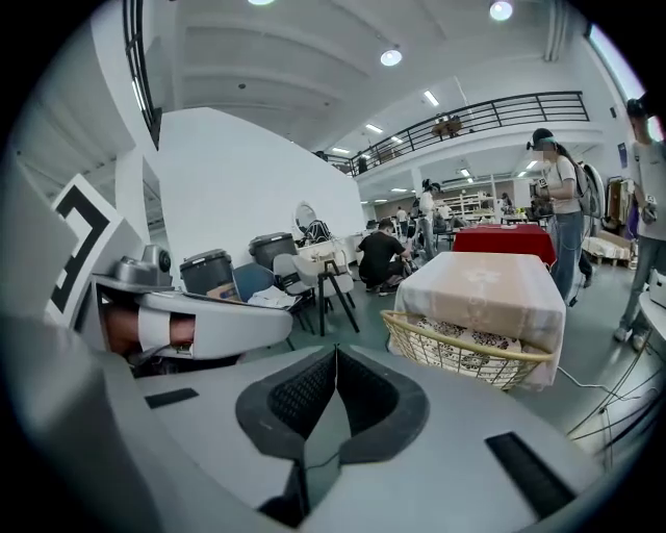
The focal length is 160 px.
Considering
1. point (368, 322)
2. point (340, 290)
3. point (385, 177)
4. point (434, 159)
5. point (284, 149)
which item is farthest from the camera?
point (385, 177)

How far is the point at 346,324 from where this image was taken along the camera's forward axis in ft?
5.13

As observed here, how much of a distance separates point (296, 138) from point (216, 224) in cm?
457.1

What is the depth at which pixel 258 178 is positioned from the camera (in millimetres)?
2163

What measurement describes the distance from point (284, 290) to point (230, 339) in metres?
1.56

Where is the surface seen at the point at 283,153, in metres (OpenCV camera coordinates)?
(-0.965, -2.089, 2.438)

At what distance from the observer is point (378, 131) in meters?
4.13

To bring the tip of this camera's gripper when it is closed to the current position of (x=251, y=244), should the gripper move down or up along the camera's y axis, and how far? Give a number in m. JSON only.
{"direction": "up", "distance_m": 0.341}

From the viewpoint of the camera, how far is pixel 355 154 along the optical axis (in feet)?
16.68

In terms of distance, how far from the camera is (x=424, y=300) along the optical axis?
576 mm

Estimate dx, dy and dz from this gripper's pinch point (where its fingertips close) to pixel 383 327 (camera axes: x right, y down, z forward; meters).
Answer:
(0.446, 0.506, 1.269)

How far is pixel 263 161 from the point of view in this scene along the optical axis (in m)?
2.21

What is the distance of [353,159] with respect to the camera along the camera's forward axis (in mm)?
5094

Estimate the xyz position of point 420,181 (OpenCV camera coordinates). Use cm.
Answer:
(241.7, -244.6, 384.8)

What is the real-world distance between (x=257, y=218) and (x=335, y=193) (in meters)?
1.82

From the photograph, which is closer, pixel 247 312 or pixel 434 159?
pixel 247 312

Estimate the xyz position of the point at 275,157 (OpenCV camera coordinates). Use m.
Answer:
(-1.070, -1.927, 2.335)

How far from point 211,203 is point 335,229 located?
2244 mm

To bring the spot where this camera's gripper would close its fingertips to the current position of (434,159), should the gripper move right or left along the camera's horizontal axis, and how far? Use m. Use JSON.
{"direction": "right", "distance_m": 2.577}

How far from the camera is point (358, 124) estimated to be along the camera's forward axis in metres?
3.85

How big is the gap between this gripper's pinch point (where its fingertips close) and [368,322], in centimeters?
153.4

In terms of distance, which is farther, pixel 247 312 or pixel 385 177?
pixel 385 177

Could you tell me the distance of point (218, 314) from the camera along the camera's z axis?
0.07 m

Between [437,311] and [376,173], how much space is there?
17.546ft

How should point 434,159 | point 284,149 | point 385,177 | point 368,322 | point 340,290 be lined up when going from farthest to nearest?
point 385,177 → point 434,159 → point 284,149 → point 368,322 → point 340,290

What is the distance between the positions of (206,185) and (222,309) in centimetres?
263.5

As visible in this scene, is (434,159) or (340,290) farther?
(434,159)
